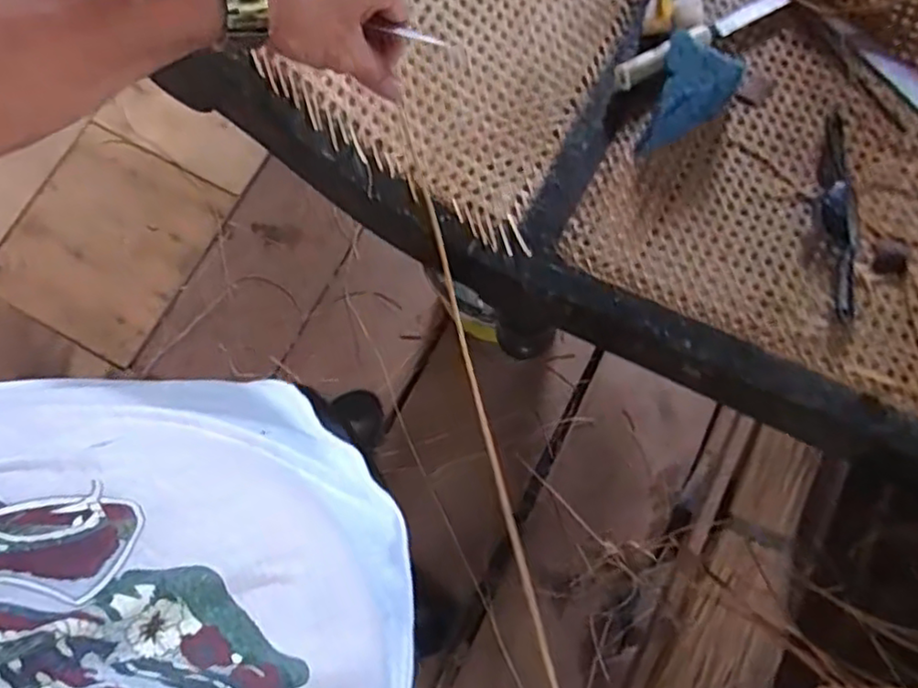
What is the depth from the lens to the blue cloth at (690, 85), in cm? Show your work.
Opposite edges: (686, 30), (647, 154)
True size across the view ≈ 11.8 cm
Apparent size = sqrt((686 - 647)^2 + (154 - 30)^2) = 130 px
Focal length ≈ 670 px
Depth = focal length * true size / apparent size = 670 * 11.8 / 130 = 60.8 cm
